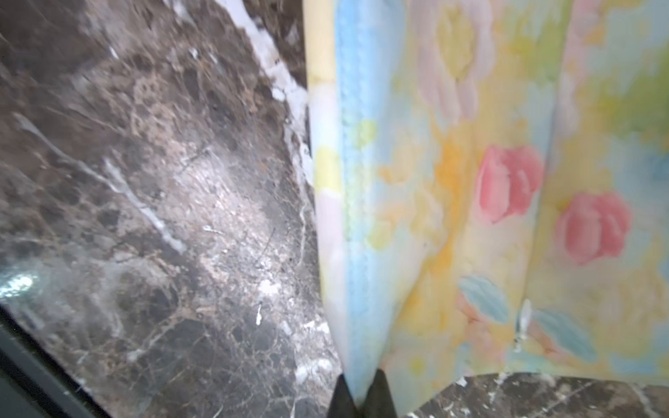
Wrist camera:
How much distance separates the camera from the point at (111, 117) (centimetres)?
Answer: Approximately 13.2 centimetres
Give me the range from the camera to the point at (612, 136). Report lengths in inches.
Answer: Approximately 4.6 inches
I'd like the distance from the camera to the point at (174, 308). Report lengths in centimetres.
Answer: Approximately 14.2 centimetres
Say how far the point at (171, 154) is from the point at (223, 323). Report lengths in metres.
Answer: Approximately 0.075 metres
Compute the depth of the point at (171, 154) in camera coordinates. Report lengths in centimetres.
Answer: Approximately 13.2 centimetres
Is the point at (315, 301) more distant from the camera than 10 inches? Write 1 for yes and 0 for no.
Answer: 0
